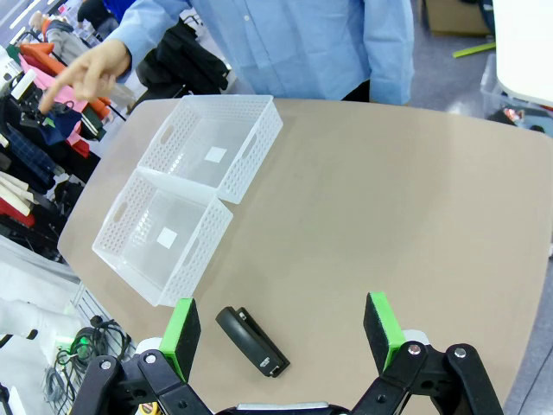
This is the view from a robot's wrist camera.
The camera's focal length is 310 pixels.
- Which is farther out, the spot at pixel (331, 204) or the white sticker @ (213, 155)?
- The white sticker @ (213, 155).
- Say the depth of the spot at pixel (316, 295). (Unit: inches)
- About 17.1 in.
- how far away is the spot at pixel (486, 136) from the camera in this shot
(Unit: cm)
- About 41.1 cm.
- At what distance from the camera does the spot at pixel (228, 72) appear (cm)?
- About 257.2 cm.
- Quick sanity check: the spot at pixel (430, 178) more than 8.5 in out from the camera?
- Yes.
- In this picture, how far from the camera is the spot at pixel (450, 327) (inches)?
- About 13.1 in.
